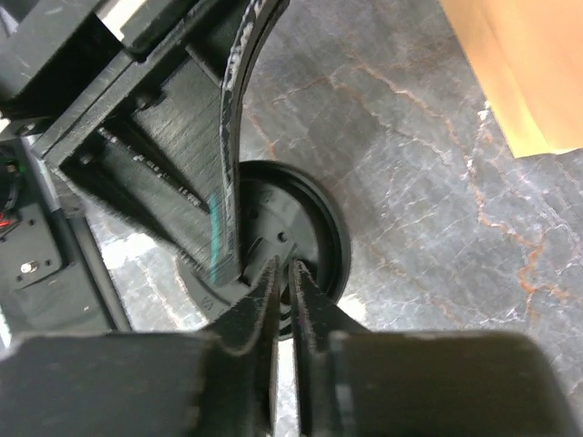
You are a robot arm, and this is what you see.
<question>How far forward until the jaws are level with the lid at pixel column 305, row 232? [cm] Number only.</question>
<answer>1.3</answer>
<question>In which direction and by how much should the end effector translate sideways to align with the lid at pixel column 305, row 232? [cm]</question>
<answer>0.9 to the right</answer>
